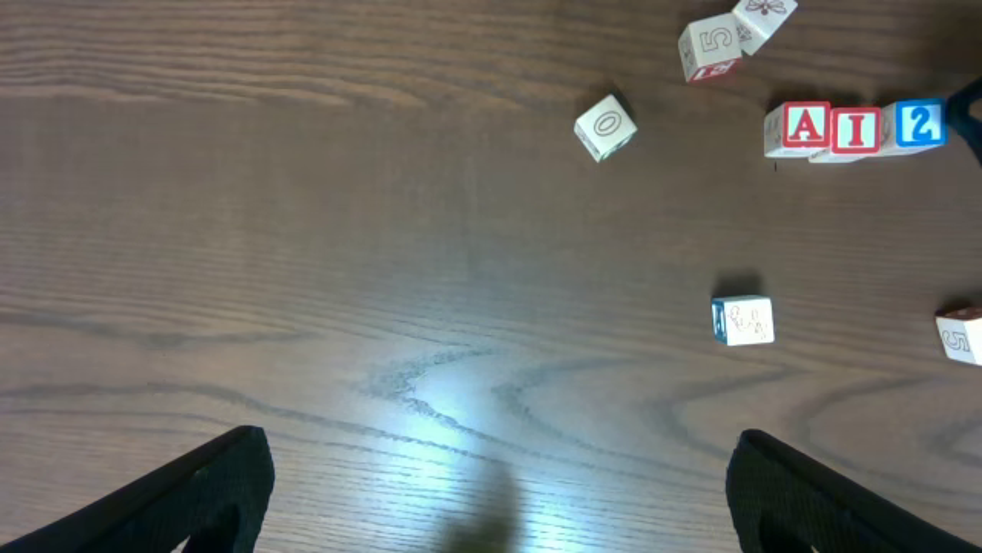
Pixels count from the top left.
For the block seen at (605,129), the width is 3.3 cm.
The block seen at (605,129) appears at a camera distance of 33.6 cm.
